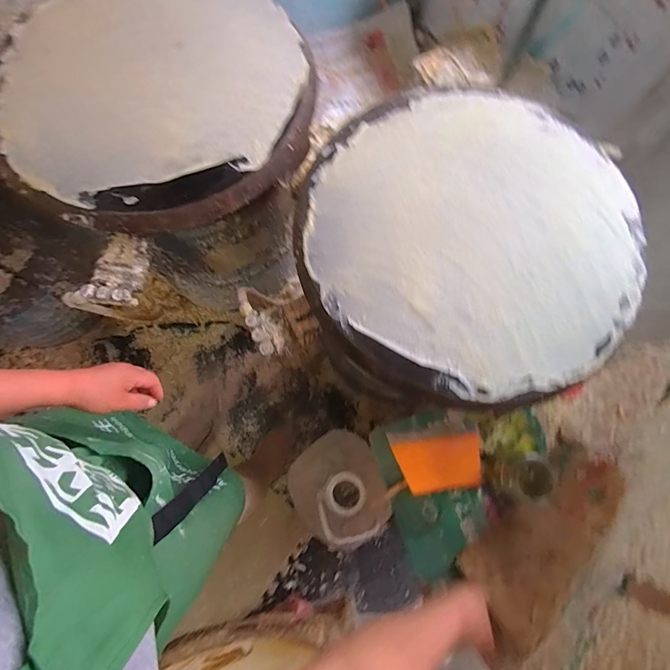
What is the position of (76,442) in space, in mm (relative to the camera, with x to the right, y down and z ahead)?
(-324, 135, 458)

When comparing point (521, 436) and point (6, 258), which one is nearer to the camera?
point (521, 436)

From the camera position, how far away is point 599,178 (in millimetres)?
692

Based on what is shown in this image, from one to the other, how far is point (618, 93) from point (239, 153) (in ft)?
3.909

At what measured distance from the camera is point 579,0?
109.9 cm

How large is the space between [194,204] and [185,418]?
0.882 meters

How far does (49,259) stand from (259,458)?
89.0 centimetres

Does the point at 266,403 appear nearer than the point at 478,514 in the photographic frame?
No

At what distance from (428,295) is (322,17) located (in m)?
1.612

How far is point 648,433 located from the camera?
0.656 meters

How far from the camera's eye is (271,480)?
1.263 m

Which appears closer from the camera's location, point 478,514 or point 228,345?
point 478,514

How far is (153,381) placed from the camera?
540mm

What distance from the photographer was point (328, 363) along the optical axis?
1362mm

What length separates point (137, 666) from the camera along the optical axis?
8.47 inches

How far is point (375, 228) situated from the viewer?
659mm

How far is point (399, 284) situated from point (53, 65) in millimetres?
819

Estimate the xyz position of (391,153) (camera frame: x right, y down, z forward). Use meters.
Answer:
(0.107, -0.345, 0.694)

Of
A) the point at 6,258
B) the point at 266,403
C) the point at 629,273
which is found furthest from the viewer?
the point at 266,403

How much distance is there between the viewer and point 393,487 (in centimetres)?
77.9

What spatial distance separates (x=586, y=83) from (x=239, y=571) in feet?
6.387

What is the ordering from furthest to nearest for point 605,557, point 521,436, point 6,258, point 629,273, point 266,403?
1. point 266,403
2. point 6,258
3. point 521,436
4. point 629,273
5. point 605,557

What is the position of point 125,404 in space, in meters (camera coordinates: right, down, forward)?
(-0.290, 0.096, 0.505)
